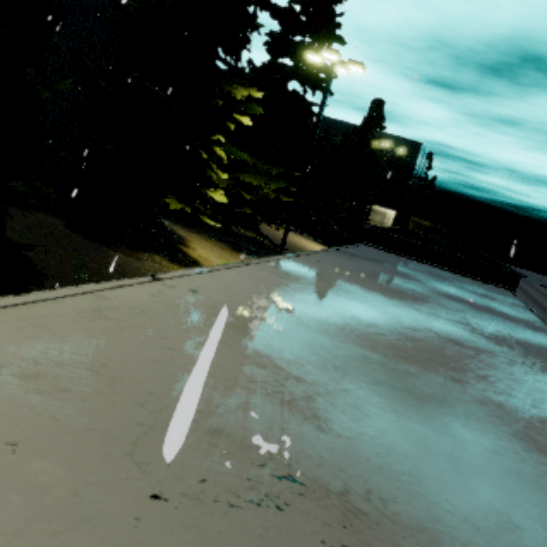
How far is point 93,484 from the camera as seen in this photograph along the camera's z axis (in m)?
0.95

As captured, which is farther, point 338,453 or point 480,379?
point 480,379

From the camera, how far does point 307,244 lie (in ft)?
146

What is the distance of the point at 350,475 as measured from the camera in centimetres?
121

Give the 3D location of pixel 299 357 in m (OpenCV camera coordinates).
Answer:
(0.10, 0.31, 1.97)

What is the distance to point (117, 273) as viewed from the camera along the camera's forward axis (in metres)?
17.2

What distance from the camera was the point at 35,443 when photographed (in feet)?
3.38

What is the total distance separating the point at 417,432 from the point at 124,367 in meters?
0.85

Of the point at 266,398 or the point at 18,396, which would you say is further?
the point at 266,398

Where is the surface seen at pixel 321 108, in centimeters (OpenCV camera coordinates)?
(203, -658, 2238)

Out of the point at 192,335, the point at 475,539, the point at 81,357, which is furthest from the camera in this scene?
the point at 192,335

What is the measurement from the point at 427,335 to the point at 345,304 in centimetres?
52

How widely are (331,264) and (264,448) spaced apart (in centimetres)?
393

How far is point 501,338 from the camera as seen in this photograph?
11.8 ft

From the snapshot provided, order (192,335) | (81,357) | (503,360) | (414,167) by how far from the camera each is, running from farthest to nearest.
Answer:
(414,167) → (503,360) → (192,335) → (81,357)

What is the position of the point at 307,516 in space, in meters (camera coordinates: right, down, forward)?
(0.07, 0.46, 1.01)

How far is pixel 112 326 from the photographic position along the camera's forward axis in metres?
1.76

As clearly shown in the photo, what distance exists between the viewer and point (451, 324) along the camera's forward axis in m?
3.58

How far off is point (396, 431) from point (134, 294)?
117cm

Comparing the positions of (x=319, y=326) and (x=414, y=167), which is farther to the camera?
(x=414, y=167)

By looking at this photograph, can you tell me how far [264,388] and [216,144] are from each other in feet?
72.5

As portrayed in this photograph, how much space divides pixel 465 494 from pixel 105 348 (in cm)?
102

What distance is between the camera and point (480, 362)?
2702 millimetres
